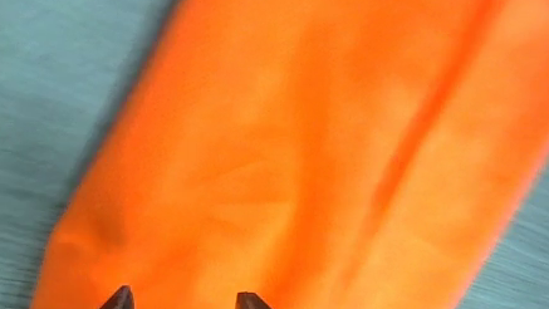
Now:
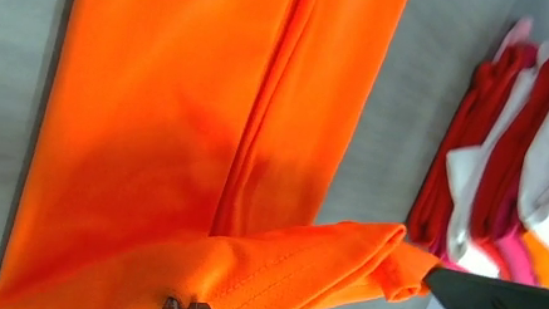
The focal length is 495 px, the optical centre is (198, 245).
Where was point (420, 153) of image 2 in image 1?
out of view
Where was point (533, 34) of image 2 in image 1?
out of view
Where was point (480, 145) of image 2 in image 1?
out of view
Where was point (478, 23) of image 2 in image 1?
out of view
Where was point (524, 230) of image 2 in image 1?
out of view
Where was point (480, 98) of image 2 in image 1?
out of view
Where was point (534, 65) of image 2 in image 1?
out of view
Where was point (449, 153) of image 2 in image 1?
out of view
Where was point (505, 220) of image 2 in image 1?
out of view
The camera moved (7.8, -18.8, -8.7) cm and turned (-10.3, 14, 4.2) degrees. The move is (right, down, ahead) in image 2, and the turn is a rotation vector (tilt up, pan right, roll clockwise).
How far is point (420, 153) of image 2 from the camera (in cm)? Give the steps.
Match in image 1: out of view, so can't triangulate
Estimated depth ≈ 46.4 cm
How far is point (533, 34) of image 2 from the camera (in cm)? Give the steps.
Match in image 1: out of view, so can't triangulate
Estimated depth ≈ 53.8 cm
